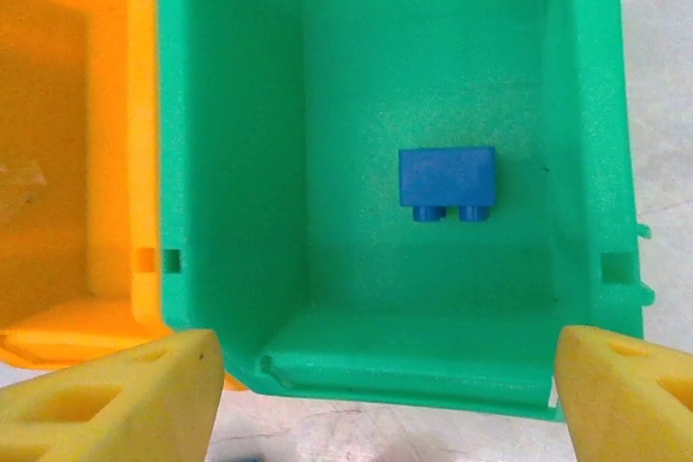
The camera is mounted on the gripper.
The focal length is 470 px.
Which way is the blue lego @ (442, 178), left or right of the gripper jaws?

right

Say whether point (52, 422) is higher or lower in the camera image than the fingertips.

lower

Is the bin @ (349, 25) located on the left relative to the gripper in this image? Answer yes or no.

yes

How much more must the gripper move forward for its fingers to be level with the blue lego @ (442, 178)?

70 mm

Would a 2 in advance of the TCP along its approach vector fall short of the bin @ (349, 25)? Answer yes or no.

yes

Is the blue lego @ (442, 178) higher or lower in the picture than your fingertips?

higher

